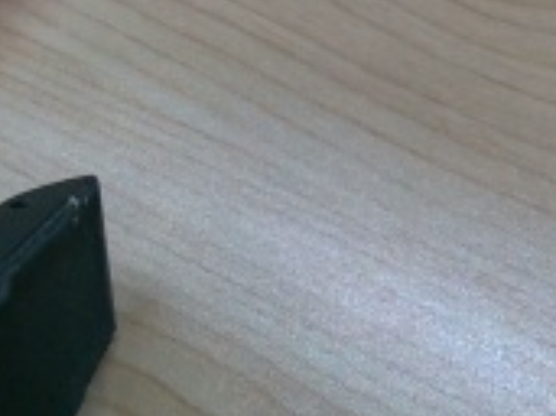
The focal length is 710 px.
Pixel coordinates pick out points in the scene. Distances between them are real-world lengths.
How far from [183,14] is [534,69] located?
2.47 inches

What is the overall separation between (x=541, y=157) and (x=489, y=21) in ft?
0.09

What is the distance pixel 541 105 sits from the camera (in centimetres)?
11.3

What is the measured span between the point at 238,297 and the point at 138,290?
15 millimetres

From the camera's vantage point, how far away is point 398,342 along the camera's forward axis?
100 mm

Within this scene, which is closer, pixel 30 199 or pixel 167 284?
pixel 30 199

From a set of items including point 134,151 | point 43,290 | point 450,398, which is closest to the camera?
point 43,290

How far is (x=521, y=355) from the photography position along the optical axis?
0.10 meters

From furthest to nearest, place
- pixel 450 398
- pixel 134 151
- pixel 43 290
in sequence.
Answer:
pixel 134 151
pixel 450 398
pixel 43 290

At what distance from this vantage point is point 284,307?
0.10 meters

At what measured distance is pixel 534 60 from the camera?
116 millimetres

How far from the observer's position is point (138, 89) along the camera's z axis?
122 mm

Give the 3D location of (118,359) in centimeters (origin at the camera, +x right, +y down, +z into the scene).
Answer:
(-2.2, 2.1, 10.4)

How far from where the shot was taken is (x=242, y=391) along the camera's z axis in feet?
0.33

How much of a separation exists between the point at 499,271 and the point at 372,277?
0.062 ft

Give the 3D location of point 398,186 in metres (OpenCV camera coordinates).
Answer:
(0.019, -0.003, 0.110)

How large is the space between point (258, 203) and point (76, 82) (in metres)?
0.04

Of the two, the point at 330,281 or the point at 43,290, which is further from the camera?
the point at 330,281

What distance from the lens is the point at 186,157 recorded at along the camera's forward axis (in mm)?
116

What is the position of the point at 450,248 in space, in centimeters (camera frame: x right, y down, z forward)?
(2.6, 0.6, 10.4)

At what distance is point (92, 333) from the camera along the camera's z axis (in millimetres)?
85

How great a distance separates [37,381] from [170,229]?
0.04 m
